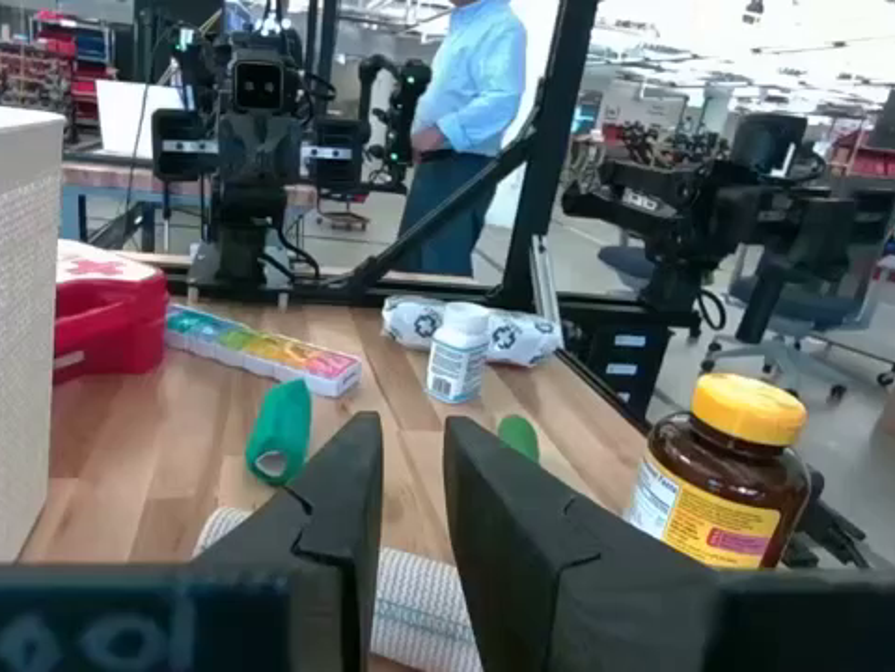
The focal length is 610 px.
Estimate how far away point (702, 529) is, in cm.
28.4
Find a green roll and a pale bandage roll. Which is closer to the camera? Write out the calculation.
Green roll: pixel (276, 448), depth ≈ 41.7 cm
Pale bandage roll: pixel (422, 635), depth ≈ 27.7 cm
Compare the depths: 27.7 < 41.7
Answer: pale bandage roll
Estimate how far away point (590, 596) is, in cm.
5.3
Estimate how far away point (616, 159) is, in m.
0.959
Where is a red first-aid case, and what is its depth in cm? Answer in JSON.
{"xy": [110, 290], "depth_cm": 51.5}
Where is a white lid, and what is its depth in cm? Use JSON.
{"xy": [467, 318], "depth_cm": 55.1}
